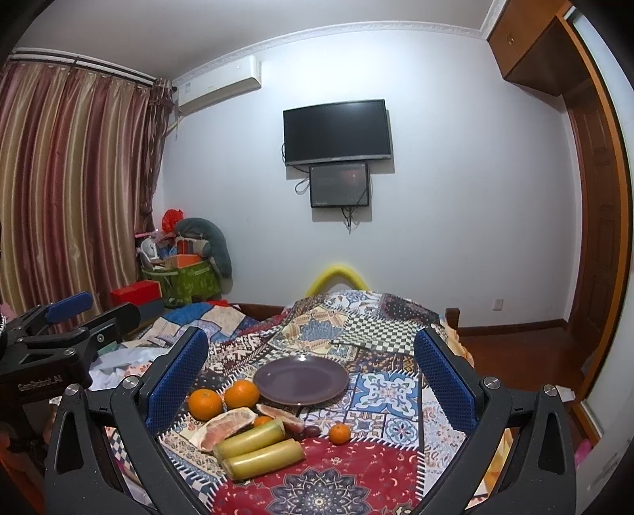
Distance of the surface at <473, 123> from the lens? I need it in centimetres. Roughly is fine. It's 123 centimetres away.
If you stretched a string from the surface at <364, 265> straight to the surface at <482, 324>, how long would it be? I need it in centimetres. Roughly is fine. roughly 107 centimetres
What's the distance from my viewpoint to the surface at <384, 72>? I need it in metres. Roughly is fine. Roughly 1.33 metres from the viewpoint.
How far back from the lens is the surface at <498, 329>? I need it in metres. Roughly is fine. Approximately 1.46 metres.
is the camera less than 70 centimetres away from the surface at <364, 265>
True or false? False.
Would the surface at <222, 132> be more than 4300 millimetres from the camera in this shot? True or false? False.
